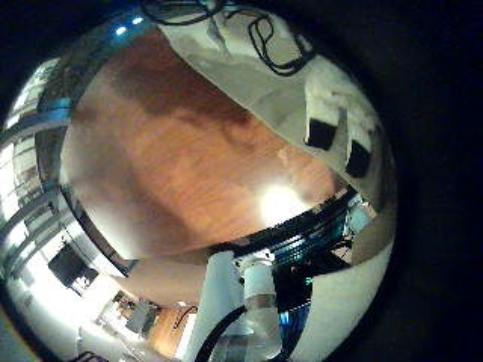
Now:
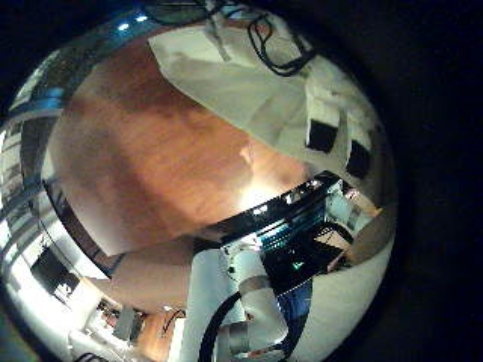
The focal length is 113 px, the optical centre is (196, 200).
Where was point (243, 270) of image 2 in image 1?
[252, 285]
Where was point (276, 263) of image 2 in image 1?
[289, 273]
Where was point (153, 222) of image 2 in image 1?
[163, 236]
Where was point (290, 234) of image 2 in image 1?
[307, 248]
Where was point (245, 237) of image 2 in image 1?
[258, 252]
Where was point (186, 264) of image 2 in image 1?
[203, 264]
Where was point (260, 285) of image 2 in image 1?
[264, 304]
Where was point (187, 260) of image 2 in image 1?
[204, 260]
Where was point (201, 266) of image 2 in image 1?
[216, 268]
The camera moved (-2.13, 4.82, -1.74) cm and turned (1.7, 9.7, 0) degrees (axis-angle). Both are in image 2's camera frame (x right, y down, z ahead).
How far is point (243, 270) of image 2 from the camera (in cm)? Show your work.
In image 1: (252, 285)
Lens distortion: too large to triangulate
Depth ≈ 28.6 cm
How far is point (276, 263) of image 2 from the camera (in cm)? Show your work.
In image 1: (289, 273)
Lens distortion: too large to triangulate
Depth ≈ 39.8 cm
